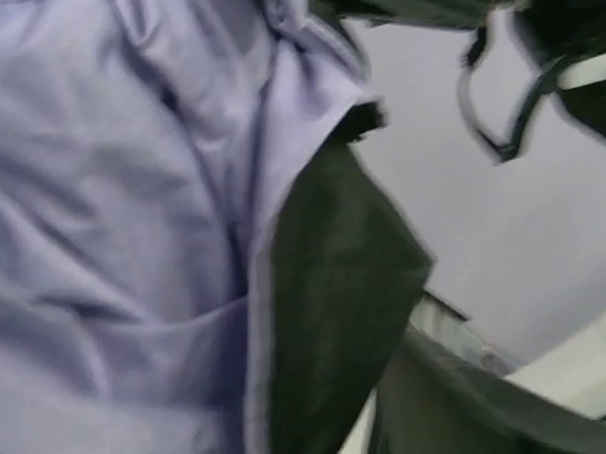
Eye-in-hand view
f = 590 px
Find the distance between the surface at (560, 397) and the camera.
About 492 mm.
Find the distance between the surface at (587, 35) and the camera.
About 245 mm.
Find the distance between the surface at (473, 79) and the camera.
About 695 mm.
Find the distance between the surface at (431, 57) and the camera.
About 691 mm.
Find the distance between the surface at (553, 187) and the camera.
About 741 mm.
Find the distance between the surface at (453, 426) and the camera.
About 91 mm.
